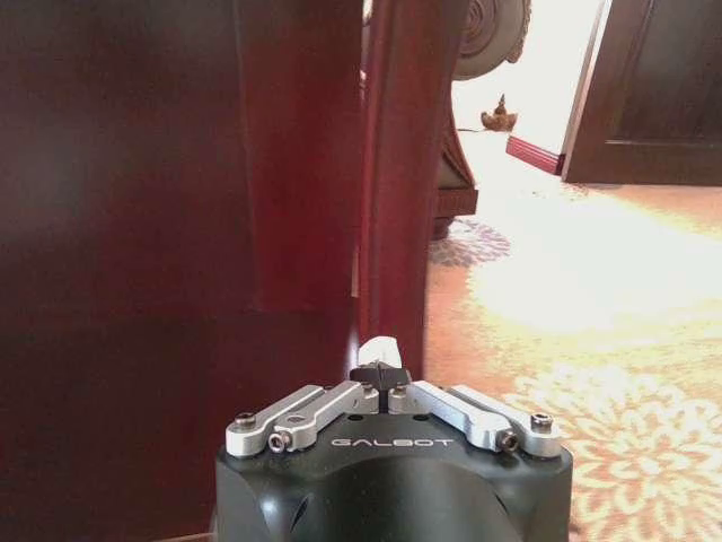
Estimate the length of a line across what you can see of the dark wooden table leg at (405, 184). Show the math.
Physical size ≈ 7.0 cm
Edge pixels: (363, 179), (436, 188)
Size in the image = √((436 − 363)² + (188 − 179)²) = 74 px
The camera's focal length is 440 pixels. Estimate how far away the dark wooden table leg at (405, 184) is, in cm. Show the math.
Depth = focal length × physical size ÷ size in the image = 440 × 7.0 ÷ 74 = 41.6 cm
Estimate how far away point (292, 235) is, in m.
0.79
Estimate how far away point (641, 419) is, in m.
0.72
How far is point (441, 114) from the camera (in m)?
0.38
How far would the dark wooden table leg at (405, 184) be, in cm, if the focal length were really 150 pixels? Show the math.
Depth = focal length × physical size ÷ size in the image = 150 × 7.0 ÷ 74 = 14.2 cm
